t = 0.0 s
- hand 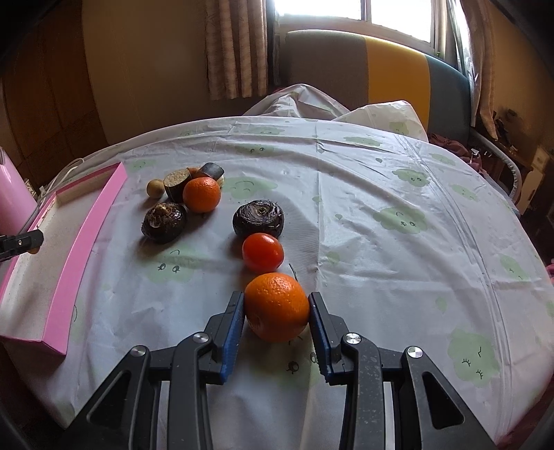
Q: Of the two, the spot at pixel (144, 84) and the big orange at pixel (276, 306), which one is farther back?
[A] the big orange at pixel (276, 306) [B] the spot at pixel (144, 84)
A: B
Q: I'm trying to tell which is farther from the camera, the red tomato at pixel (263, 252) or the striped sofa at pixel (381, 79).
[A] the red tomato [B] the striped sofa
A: B
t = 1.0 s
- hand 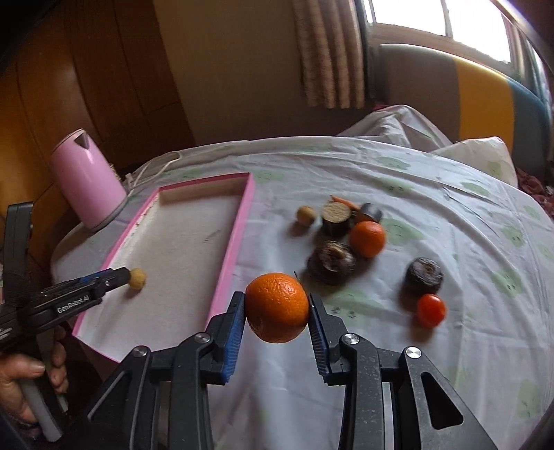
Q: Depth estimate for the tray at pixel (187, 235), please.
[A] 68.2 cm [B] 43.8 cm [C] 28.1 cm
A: C
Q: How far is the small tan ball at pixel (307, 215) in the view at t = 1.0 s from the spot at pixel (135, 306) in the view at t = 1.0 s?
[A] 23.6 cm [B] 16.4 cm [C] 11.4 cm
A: A
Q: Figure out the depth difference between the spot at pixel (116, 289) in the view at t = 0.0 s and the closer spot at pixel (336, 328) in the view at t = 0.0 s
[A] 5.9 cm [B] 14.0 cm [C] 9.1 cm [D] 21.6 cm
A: A
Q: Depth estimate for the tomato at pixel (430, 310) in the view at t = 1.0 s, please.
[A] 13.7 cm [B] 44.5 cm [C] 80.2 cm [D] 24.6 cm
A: A
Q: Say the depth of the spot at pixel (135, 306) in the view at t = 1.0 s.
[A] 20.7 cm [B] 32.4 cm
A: A
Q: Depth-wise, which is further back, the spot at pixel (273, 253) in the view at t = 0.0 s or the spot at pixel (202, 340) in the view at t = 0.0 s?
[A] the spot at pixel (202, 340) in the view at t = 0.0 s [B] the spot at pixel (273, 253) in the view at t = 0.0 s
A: B
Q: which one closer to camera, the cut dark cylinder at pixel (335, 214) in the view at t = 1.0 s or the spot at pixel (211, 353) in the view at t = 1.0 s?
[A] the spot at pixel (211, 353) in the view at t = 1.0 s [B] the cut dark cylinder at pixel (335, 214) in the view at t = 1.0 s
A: A
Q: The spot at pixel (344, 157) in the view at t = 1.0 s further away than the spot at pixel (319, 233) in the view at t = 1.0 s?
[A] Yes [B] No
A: A
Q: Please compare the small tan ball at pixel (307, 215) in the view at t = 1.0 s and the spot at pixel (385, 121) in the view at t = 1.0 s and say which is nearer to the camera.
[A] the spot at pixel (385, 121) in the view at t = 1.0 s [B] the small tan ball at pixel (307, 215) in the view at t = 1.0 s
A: B
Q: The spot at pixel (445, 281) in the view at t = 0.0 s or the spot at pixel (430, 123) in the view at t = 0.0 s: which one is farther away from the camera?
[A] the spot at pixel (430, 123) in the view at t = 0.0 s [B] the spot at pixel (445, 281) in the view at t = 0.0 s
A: A
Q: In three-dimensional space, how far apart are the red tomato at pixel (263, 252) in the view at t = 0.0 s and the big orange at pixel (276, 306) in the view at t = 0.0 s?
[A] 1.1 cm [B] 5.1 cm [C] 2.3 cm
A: B
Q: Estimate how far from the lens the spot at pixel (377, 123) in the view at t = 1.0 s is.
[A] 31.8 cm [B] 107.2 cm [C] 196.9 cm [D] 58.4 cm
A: D
